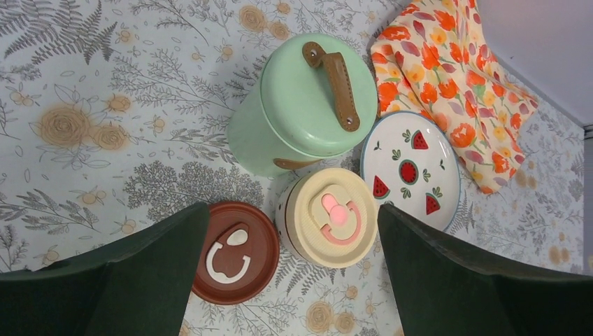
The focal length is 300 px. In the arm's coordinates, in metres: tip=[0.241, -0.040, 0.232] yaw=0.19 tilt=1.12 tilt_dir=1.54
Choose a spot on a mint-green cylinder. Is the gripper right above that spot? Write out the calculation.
Mint-green cylinder: at (287, 133)
Spot straight below the gripper: (216, 221)
Gap right in the picture ≈ 0.027 m
Gap up in the picture ≈ 0.066 m
Picture right, in the arm's axes = (cos(yaw), sin(yaw)) = (cos(0.19), sin(0.19)) = (0.982, 0.189)
Picture up, in the arm's axes = (-sin(yaw), cos(yaw)) = (-0.189, 0.982)
Move = gap right × picture right + gap up × picture up = 0.027 × (0.982, 0.189) + 0.066 × (-0.189, 0.982) = (0.014, 0.070) m
Goal = tip + move = (0.241, -0.040) + (0.014, 0.070) = (0.255, 0.030) m
Length of the move = √(0.014² + 0.070²) = 0.071 m
Lined up (within 0.02 m)? 0.071 ≥ 0.02, so no
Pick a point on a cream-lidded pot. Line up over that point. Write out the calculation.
Cream-lidded pot: at (326, 208)
Spot straight below the gripper: (216, 221)
Gap right in the picture ≈ 0.112 m
Gap up in the picture ≈ 0.015 m
Picture right, in the arm's axes = (cos(yaw), sin(yaw)) = (cos(0.19), sin(0.19)) = (0.982, 0.189)
Picture up, in the arm's axes = (-sin(yaw), cos(yaw)) = (-0.189, 0.982)
Move = gap right × picture right + gap up × picture up = 0.112 × (0.982, 0.189) + 0.015 × (-0.189, 0.982) = (0.107, 0.036) m
Goal = tip + move = (0.241, -0.040) + (0.107, 0.036) = (0.348, -0.004) m
Length of the move = √(0.107² + 0.036²) = 0.113 m
Lined up to begin with (within 0.02 m)? 0.113 ≥ 0.02, so no
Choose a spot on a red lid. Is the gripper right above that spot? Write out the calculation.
Red lid: at (240, 255)
Spot straight below the gripper: (216, 221)
Gap right in the picture ≈ 0.027 m
Gap up in the picture ≈ -0.038 m
Picture right, in the arm's axes = (cos(yaw), sin(yaw)) = (cos(0.19), sin(0.19)) = (0.982, 0.189)
Picture up, in the arm's axes = (-sin(yaw), cos(yaw)) = (-0.189, 0.982)
Move = gap right × picture right + gap up × picture up = 0.027 × (0.982, 0.189) + (-0.038) × (-0.189, 0.982) = (0.034, -0.032) m
Goal = tip + move = (0.241, -0.040) + (0.034, -0.032) = (0.275, -0.072) m
Length of the move = √(0.034² + (-0.032)²) = 0.047 m
Lined up (within 0.02 m)? 0.047 ≥ 0.02, so no
